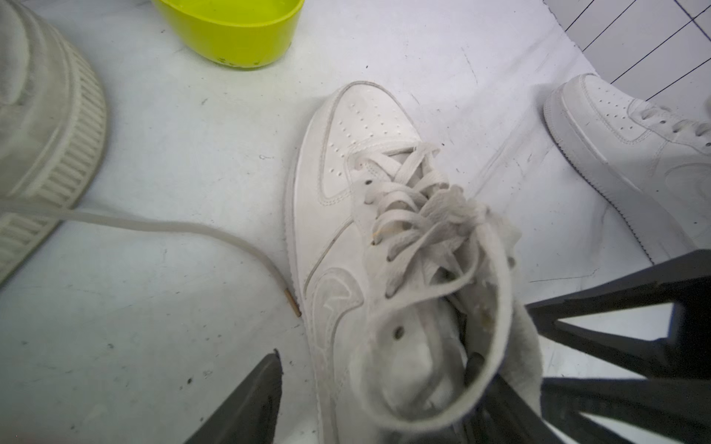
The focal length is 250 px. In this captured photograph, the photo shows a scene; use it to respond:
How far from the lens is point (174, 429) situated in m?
0.125

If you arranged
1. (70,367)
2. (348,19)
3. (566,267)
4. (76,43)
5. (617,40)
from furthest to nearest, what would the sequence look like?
(617,40) → (348,19) → (566,267) → (76,43) → (70,367)

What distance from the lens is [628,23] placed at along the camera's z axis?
1.388 feet

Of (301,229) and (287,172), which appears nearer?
(301,229)

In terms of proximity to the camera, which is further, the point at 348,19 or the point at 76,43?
the point at 348,19

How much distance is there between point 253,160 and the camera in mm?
183

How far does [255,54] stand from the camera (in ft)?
0.615

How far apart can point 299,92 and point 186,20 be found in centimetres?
8.2

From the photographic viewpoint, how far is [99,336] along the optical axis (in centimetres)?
12.7

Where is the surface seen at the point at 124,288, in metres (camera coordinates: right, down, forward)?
(-0.133, 0.034, 0.137)

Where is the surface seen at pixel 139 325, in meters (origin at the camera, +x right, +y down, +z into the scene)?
(-0.122, 0.052, 0.134)

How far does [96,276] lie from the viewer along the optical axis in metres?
0.135

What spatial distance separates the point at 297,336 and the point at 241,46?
0.190 m

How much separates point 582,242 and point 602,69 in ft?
1.356

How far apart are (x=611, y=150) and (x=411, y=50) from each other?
0.791ft

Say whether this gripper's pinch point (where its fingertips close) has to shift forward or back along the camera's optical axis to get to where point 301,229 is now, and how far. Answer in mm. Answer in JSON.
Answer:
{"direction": "forward", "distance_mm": 48}

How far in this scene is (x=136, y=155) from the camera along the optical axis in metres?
0.160

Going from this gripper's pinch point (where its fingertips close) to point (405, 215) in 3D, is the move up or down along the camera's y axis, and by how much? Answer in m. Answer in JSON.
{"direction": "up", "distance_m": 0.053}

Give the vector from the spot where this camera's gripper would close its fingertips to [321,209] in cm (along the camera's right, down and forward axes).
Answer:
(-2.6, -5.8, 4.7)

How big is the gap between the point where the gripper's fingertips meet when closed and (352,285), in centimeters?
2.9

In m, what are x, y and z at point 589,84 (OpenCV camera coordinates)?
(0.252, -0.147, 0.281)

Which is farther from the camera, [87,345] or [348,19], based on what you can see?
[348,19]

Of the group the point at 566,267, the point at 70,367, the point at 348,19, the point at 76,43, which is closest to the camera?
the point at 70,367

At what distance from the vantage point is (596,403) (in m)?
0.091

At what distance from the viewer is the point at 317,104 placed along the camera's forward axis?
8.53 inches

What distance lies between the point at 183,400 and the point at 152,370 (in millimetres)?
22

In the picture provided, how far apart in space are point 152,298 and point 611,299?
0.777 ft
